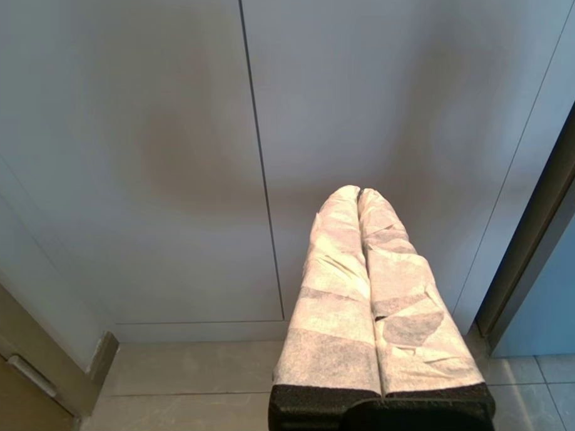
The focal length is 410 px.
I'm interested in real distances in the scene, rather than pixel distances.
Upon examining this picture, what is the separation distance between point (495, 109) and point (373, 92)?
0.210 meters

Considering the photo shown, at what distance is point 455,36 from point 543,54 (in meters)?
0.145

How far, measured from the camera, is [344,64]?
61.9 centimetres

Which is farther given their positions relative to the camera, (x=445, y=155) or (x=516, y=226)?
(x=516, y=226)

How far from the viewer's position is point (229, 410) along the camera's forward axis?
40.99 inches

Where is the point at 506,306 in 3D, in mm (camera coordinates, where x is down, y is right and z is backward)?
(223, 535, -977)

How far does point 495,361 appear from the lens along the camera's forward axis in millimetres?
1096

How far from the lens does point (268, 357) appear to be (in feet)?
3.719

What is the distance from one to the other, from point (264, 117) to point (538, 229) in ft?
1.964

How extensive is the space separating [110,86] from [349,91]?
0.362 meters

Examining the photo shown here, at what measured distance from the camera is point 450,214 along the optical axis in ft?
2.729

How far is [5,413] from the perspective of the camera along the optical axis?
781mm

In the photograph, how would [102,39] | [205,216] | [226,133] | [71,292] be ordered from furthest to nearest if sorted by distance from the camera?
[71,292]
[205,216]
[226,133]
[102,39]

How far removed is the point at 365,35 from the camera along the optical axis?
59.0cm

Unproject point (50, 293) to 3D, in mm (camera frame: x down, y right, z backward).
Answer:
(162, -491, -897)

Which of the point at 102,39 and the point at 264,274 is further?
the point at 264,274

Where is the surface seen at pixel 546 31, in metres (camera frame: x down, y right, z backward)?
(-0.267, 0.374, -0.579)

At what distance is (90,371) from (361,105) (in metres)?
0.895

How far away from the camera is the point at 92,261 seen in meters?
0.924

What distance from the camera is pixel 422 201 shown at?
2.648 feet

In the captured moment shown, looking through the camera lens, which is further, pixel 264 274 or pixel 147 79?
pixel 264 274

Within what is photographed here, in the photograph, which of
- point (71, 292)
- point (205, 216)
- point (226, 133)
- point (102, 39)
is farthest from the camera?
point (71, 292)

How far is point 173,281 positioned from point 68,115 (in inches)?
17.18
